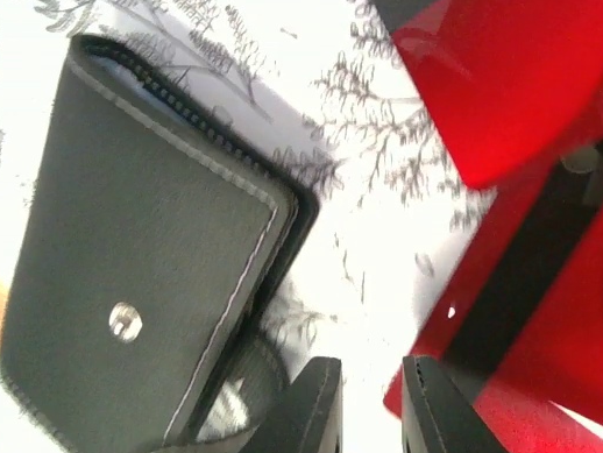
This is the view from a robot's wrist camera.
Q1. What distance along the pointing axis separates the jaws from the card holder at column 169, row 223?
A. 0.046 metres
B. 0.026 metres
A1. B

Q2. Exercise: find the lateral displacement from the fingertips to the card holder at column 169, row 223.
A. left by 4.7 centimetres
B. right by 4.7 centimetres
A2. A

